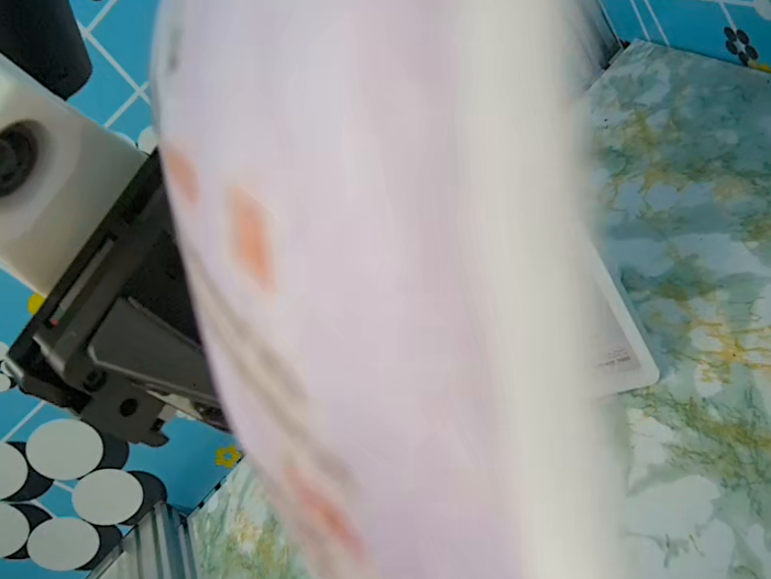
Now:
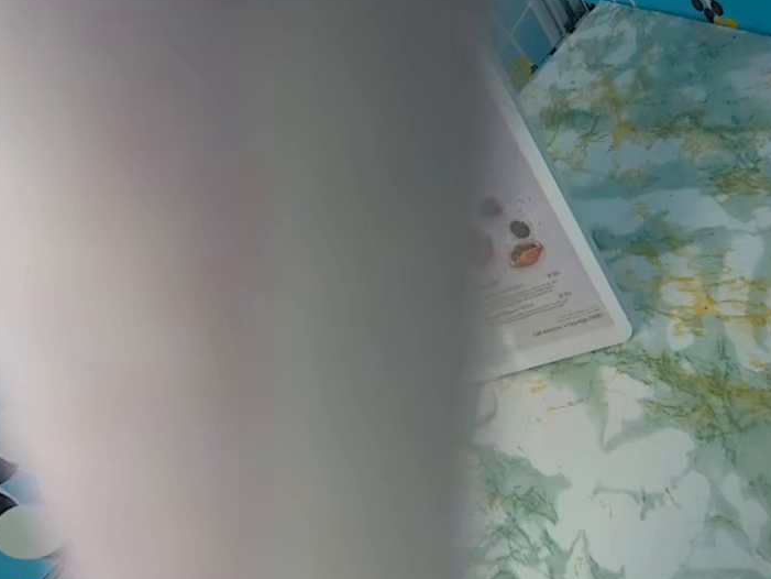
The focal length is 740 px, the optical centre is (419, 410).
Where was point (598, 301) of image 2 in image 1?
[626, 342]
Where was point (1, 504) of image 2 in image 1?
[37, 517]
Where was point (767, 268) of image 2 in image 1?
out of view
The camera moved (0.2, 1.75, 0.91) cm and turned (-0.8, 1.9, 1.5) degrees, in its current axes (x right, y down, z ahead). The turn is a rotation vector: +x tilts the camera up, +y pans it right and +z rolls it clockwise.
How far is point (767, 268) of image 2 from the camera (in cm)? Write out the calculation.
Match in image 1: out of view, so can't triangulate
Depth by eye ~ 48.4 cm
